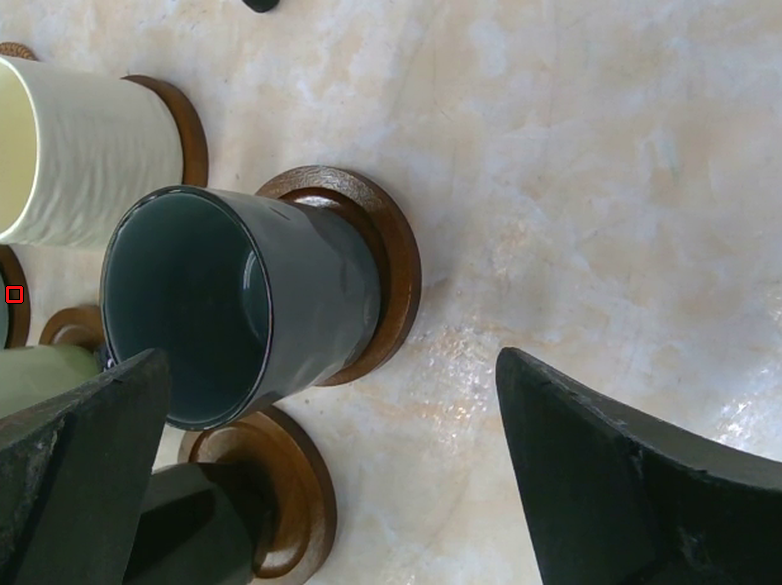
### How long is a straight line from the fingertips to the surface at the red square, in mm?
~374 mm

